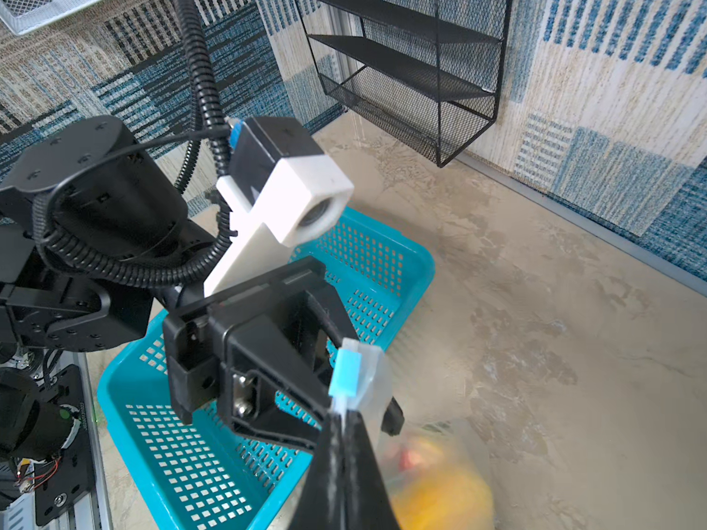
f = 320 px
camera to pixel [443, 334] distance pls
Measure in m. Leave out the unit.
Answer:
0.422
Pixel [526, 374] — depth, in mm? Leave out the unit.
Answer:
381
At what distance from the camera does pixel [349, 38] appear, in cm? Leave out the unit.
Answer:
58.1
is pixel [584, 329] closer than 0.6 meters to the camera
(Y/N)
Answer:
Y
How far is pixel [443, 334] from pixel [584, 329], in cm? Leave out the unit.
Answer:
16.3
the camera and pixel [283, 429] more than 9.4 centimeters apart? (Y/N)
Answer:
Y
